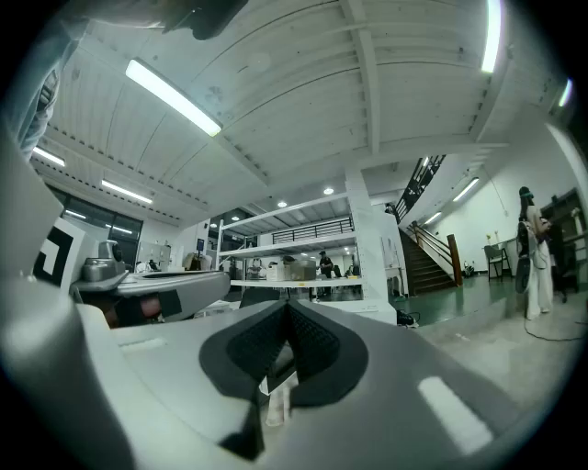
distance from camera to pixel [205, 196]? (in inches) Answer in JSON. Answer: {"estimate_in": 116.2}
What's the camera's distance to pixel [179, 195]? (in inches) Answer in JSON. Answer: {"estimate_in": 104.7}
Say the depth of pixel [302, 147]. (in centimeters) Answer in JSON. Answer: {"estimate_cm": 190.1}
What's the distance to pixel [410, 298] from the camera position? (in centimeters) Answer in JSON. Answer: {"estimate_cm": 239.2}
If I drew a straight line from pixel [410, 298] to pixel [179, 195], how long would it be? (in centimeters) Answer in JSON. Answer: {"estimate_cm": 580.9}
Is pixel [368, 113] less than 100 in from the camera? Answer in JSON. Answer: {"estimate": true}
